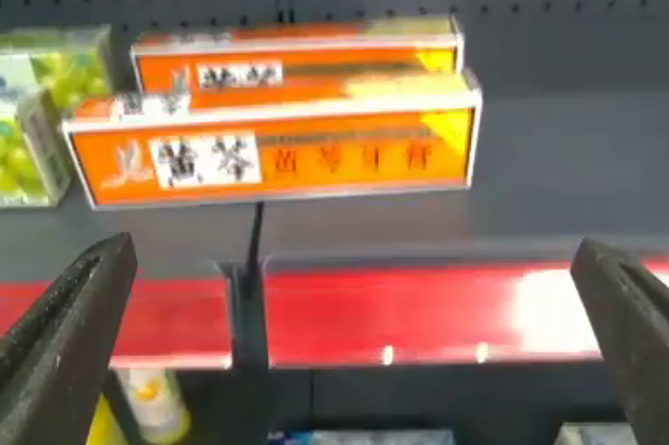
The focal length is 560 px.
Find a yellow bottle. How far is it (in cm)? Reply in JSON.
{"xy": [150, 385], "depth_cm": 56.9}
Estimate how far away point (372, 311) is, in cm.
23.9
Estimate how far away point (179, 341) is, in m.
0.243
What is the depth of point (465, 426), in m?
0.638
